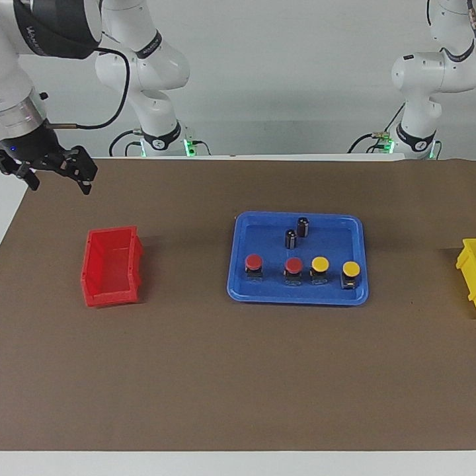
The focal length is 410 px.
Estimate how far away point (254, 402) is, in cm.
83.2
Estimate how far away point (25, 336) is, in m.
0.902
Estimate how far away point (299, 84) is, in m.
1.753
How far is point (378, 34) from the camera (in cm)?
157.0
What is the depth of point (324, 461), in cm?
77.0
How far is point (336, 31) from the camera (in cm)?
155.6
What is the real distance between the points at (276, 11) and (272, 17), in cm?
2.4
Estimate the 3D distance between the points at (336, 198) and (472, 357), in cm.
53.4
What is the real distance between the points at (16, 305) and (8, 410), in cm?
23.9
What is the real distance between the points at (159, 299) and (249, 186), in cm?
41.2
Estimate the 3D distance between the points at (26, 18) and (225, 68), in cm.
124.2
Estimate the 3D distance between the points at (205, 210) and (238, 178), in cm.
14.6
